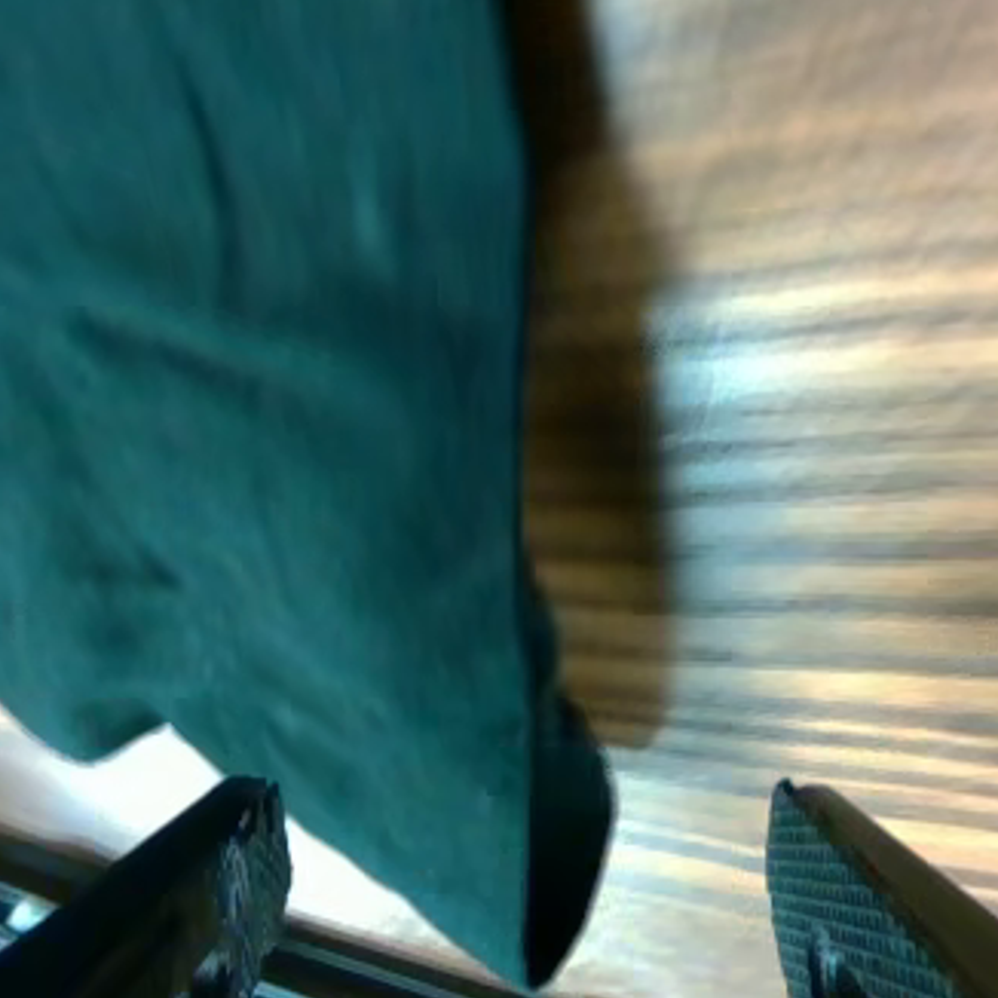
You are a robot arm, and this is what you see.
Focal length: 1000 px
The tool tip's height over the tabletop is 29 millimeters.
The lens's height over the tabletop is 65 millimeters.
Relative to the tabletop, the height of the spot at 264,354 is 0 millimeters.
